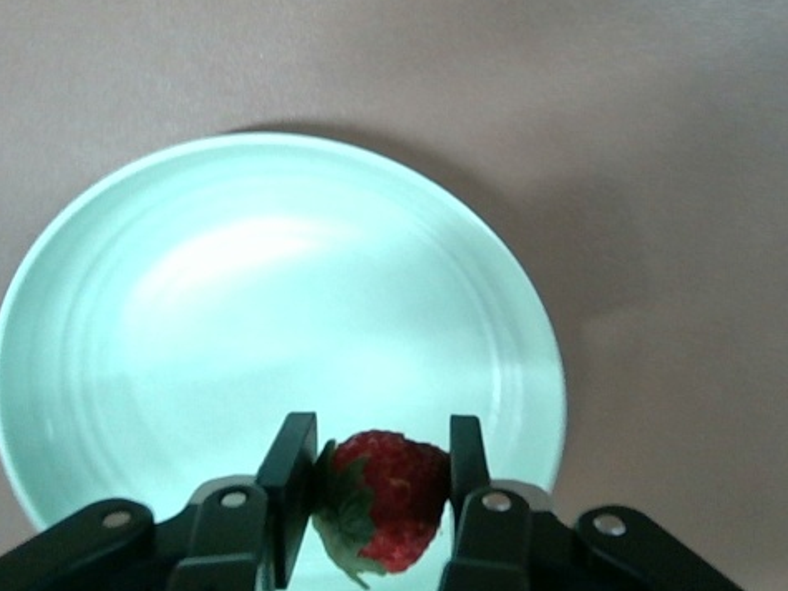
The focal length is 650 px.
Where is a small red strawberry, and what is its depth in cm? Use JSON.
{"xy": [380, 482], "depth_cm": 13.6}
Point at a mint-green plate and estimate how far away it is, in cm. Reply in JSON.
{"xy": [244, 281], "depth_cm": 23.3}
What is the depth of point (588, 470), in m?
0.261
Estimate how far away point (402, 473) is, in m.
0.138
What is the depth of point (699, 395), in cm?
25.4
